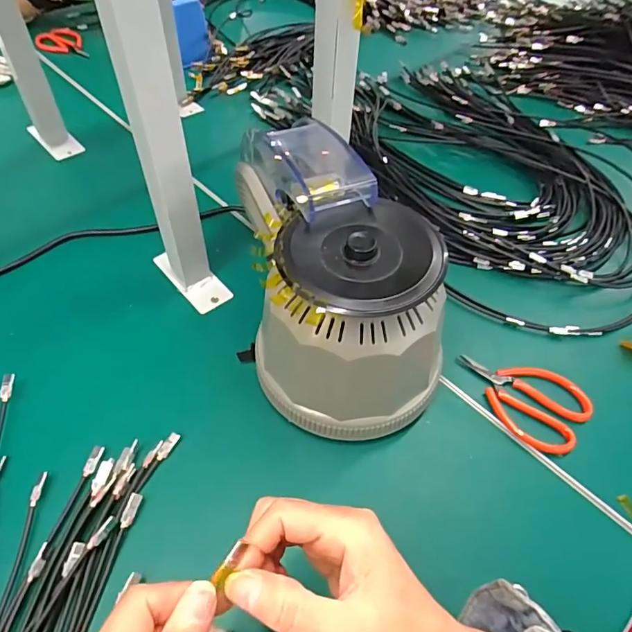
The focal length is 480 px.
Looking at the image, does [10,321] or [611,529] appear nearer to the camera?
[611,529]

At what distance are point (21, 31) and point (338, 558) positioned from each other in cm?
64.6

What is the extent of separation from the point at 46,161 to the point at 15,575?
51.7cm

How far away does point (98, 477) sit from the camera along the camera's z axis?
362 mm

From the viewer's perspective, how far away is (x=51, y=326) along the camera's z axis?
0.47m

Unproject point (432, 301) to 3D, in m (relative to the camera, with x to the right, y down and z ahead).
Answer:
(0.084, -0.011, 0.347)

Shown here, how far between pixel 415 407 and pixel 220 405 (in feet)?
0.54

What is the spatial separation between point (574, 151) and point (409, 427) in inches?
19.05

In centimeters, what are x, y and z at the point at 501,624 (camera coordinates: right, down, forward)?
(11.2, 18.6, 28.9)

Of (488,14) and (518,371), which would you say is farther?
(488,14)

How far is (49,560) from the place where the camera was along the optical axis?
33.4 cm

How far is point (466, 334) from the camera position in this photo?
469 mm

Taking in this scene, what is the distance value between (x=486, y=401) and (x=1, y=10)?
0.65 metres

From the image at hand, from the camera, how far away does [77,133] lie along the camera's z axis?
670 mm

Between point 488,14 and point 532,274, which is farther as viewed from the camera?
point 488,14

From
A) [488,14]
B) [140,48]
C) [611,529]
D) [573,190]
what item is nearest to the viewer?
[140,48]

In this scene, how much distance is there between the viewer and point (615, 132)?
2.311 ft

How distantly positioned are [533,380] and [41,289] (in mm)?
489

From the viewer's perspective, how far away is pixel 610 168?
619 millimetres

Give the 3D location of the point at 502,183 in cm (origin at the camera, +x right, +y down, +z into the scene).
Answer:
(24.3, -17.3, 62.6)

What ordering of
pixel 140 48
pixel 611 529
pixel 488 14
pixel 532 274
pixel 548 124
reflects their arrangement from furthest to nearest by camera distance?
pixel 488 14 > pixel 548 124 > pixel 532 274 > pixel 611 529 > pixel 140 48

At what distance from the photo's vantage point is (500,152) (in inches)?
26.14

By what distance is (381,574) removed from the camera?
215 millimetres
